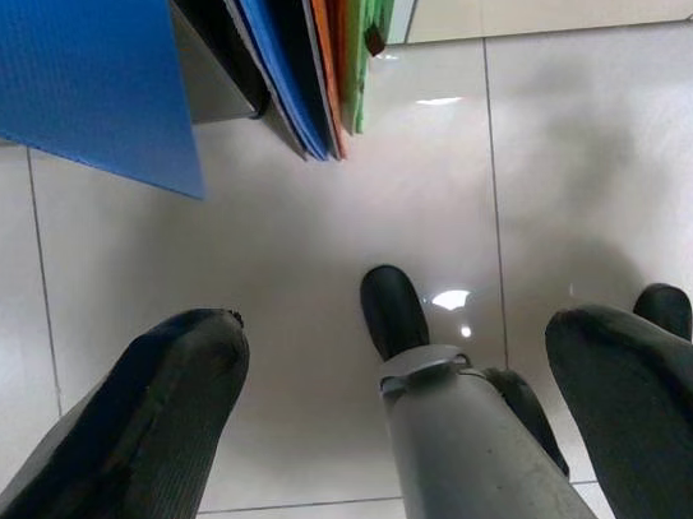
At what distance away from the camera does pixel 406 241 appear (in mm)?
645

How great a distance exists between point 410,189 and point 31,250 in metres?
0.48

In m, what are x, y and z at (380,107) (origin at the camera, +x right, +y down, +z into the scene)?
(0.043, -0.185, 0.636)

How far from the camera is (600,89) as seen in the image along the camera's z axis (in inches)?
24.74

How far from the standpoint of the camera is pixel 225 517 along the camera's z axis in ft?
2.18

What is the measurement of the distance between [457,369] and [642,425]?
0.23 metres

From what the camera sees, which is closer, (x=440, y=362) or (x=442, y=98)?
(x=440, y=362)

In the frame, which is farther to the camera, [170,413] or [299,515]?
[299,515]

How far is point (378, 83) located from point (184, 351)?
60.8 centimetres

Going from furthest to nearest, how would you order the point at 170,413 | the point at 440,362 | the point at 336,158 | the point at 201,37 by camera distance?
1. the point at 336,158
2. the point at 201,37
3. the point at 440,362
4. the point at 170,413

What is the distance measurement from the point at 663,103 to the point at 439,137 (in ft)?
0.91

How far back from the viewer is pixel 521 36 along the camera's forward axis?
0.63 metres

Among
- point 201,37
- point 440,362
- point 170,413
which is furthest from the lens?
point 201,37

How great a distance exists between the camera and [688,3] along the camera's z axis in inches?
20.38

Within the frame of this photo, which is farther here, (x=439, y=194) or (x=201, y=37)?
(x=439, y=194)

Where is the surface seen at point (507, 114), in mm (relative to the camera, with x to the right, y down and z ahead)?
(198, -178, 633)

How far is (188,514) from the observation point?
7.8 cm

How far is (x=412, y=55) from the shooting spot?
24.87 inches

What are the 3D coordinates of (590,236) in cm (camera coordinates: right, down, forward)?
(30.6, -2.8, 63.8)

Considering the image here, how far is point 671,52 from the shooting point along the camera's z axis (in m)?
0.62

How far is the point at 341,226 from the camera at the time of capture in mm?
645

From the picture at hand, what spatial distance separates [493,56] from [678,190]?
0.28 meters

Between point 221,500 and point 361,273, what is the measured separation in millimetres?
348
